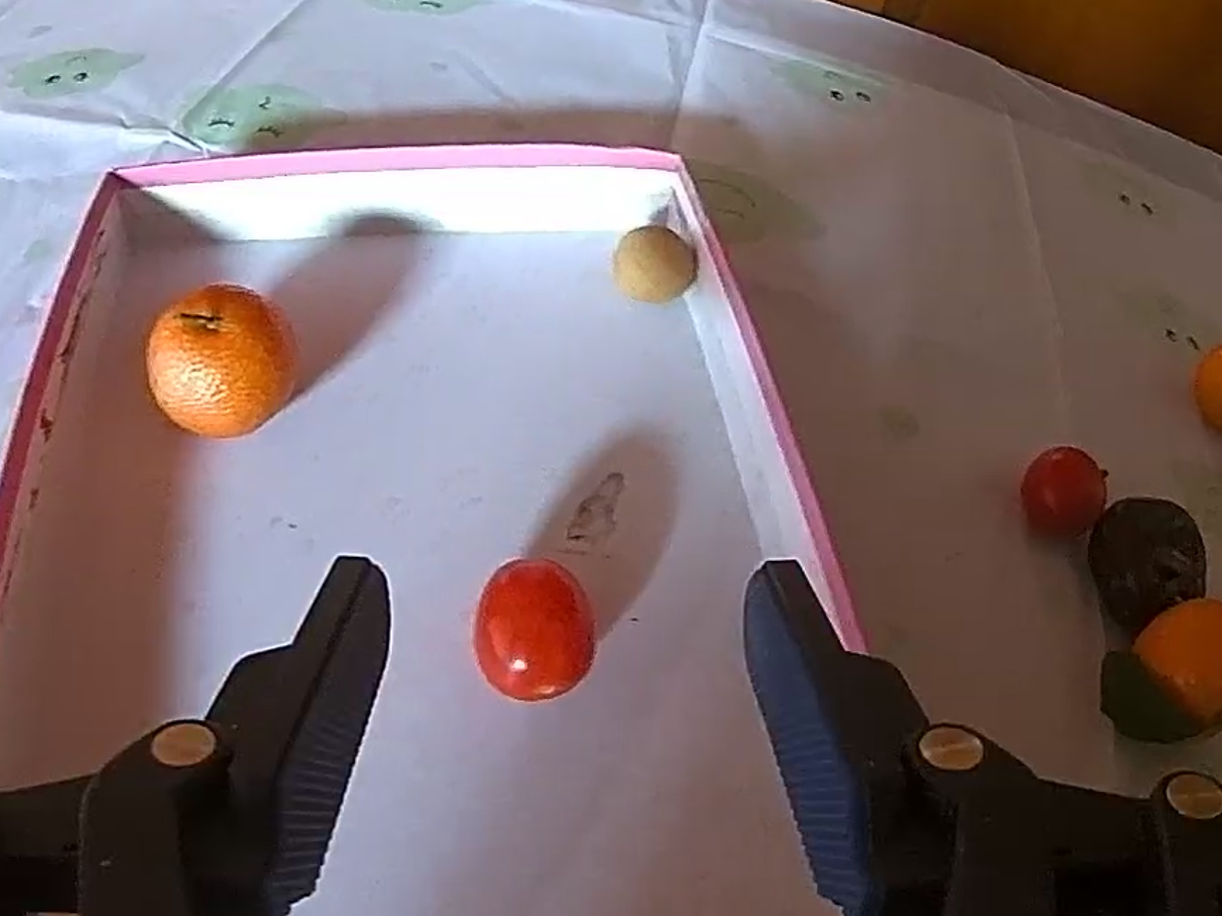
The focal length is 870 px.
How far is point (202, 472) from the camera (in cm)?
20.6
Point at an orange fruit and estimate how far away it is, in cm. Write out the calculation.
Pixel: (220, 348)
Endpoints: (220, 283), (220, 436)
Apparent size = 436 - 283 = 153 px
True size ≈ 3.7 cm
Depth = focal length · true size / apparent size = 870 · 3.7 / 153 = 21.0 cm
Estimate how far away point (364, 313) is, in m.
0.25
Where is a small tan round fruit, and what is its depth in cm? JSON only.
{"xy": [651, 260], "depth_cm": 24.9}
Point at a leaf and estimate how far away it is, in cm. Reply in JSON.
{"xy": [1136, 705], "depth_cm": 18.0}
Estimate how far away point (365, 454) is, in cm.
21.7
